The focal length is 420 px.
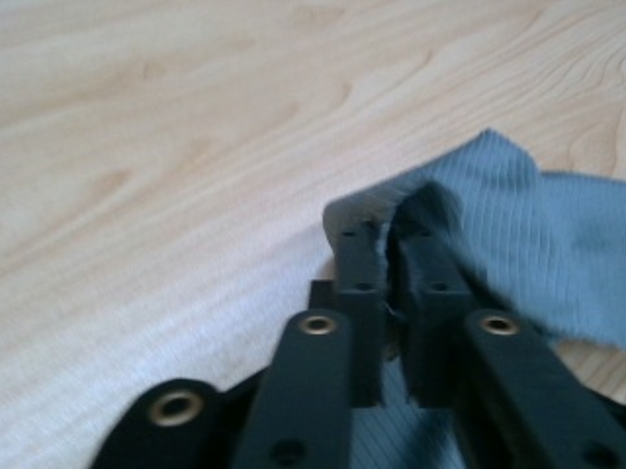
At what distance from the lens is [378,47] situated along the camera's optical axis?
247mm

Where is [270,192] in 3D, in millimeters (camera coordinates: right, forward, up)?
(-17, 178, 18)

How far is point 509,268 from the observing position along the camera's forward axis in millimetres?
129

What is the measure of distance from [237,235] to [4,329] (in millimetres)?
79

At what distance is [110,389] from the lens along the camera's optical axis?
0.130 metres

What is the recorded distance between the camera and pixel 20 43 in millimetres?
221

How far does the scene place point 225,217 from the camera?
16.9 centimetres

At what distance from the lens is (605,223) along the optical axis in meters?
0.163

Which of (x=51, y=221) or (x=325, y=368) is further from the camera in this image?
(x=51, y=221)

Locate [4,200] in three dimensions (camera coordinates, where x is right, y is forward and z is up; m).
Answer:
(-0.116, 0.166, 0.013)

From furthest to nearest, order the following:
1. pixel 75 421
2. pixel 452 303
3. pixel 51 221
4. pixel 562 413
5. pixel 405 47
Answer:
pixel 405 47
pixel 51 221
pixel 75 421
pixel 452 303
pixel 562 413

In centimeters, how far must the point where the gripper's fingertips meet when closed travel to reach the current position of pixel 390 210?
1.4

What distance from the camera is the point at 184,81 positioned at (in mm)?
214

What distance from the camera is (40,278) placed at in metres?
0.149

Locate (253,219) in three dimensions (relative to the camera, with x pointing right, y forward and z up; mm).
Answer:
(-23, 169, 6)

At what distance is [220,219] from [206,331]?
0.046 meters

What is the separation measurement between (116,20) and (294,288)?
0.193 meters

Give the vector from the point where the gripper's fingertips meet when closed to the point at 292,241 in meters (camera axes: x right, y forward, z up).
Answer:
(-0.025, 0.053, 0.004)

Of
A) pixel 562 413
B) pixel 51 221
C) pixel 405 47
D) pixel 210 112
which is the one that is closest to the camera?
pixel 562 413

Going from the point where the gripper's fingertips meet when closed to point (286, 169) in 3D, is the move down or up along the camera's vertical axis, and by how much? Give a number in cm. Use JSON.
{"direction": "up", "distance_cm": 3.5}

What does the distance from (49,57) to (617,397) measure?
281 millimetres

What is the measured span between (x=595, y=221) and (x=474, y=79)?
0.113 m

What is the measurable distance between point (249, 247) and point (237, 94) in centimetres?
9.0

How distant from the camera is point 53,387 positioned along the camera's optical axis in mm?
130

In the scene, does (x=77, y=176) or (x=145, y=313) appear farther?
(x=77, y=176)

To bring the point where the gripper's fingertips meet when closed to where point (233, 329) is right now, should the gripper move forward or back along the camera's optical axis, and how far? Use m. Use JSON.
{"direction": "forward", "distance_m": 0.032}
